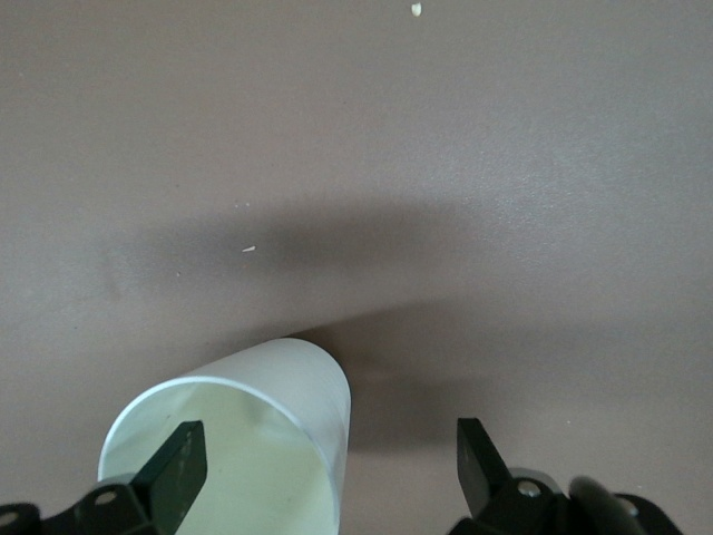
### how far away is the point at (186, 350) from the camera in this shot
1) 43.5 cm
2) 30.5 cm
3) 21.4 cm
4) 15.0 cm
3) 21.4 cm

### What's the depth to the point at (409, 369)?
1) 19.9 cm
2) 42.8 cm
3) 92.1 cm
1) 19.9 cm

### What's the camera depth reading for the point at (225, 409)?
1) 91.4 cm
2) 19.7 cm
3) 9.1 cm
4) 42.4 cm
2) 19.7 cm

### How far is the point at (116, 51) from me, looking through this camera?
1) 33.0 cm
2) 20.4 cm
2) 20.4 cm

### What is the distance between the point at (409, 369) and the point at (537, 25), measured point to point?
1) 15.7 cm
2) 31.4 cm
1) 15.7 cm

